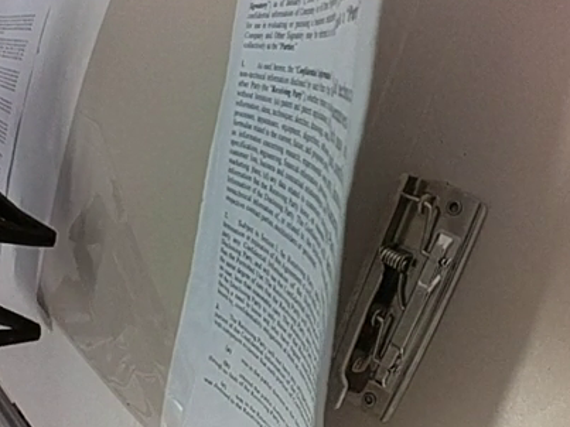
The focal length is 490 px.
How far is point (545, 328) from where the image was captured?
153mm

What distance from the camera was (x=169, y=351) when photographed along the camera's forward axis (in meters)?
0.266

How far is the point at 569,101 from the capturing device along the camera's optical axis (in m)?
0.149

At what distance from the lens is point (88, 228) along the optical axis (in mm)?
317

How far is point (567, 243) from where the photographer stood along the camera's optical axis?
5.89 inches

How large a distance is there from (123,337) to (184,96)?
0.503 feet

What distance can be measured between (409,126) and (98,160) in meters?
0.217

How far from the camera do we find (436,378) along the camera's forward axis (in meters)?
0.176

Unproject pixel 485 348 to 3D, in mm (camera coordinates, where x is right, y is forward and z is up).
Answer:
(74, 166, -51)

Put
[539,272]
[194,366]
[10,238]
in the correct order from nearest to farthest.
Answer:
1. [539,272]
2. [194,366]
3. [10,238]

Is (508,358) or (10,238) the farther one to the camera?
(10,238)

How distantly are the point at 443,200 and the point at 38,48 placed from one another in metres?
0.382

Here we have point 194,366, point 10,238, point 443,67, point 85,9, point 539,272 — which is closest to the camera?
point 539,272

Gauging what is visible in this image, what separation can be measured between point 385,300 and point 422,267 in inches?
0.82

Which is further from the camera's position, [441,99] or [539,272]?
[441,99]

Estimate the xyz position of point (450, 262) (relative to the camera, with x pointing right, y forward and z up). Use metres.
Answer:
(0.062, 0.175, -0.019)

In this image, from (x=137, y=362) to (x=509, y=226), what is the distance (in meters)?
0.229

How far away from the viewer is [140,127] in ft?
0.936

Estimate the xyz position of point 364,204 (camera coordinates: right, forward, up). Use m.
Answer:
(0.032, 0.197, 0.004)

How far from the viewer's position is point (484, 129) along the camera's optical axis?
0.168 meters

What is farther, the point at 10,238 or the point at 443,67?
the point at 10,238

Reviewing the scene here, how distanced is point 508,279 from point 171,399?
198 mm

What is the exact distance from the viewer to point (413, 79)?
7.28 inches
